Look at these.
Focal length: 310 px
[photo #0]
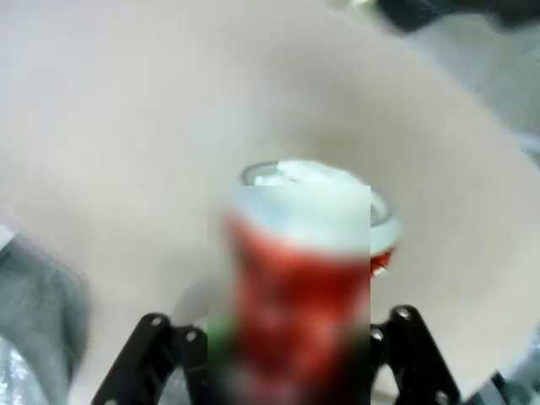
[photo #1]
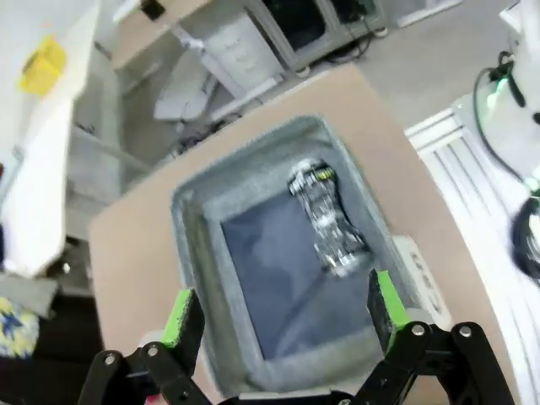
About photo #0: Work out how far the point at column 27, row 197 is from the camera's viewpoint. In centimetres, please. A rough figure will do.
22 centimetres
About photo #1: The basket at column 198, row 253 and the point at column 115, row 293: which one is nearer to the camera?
The basket at column 198, row 253
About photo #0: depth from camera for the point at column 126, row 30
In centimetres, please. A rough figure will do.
18 centimetres
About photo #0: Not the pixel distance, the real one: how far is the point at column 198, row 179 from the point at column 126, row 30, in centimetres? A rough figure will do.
13 centimetres
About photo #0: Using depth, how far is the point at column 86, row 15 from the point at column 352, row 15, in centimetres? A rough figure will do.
20 centimetres
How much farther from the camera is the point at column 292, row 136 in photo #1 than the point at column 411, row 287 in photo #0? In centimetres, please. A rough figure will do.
12 centimetres
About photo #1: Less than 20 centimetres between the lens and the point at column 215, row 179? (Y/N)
N
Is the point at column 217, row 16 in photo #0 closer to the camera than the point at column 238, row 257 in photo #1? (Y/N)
Y
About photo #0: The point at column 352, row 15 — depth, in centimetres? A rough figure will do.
17 centimetres
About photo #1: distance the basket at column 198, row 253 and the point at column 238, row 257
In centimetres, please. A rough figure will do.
5 centimetres
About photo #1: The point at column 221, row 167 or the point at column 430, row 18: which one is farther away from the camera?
The point at column 430, row 18
